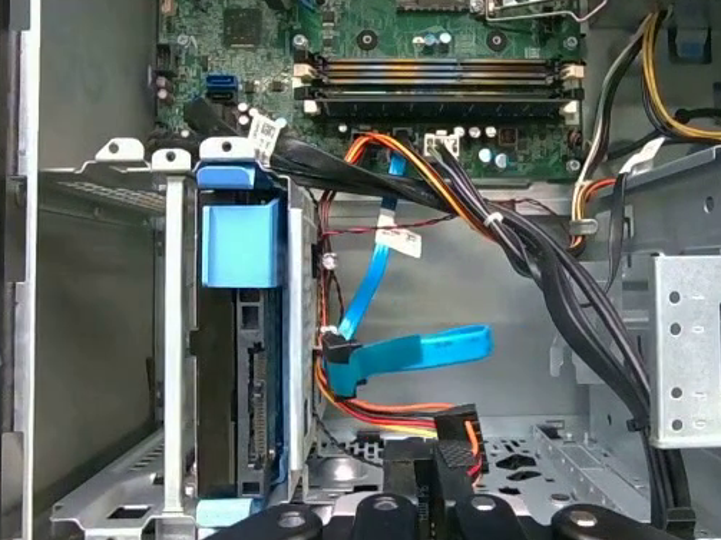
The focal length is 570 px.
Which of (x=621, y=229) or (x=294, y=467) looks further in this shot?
(x=621, y=229)

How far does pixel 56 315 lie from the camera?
0.228 metres

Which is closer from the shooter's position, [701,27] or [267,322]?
[267,322]

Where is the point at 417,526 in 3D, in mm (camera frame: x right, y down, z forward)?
(11, 48, 108)

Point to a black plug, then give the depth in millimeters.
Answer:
(446, 424), 183 millimeters

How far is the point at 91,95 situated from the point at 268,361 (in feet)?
0.443

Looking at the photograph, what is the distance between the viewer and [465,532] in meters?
0.105

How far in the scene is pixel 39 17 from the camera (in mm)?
174

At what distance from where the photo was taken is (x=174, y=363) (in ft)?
0.610

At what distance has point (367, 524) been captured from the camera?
0.107 metres

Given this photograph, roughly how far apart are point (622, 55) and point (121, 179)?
27.1 centimetres

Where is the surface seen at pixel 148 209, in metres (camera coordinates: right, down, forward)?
(-0.111, -0.032, 0.302)

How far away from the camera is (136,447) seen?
0.865 ft

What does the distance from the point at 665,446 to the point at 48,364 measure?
0.216 m

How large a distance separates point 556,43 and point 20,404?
1.016 ft

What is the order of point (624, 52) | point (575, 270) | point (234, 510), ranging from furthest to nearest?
point (624, 52)
point (575, 270)
point (234, 510)

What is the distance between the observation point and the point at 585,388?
1.107 ft

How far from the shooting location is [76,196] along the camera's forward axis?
24.1 centimetres
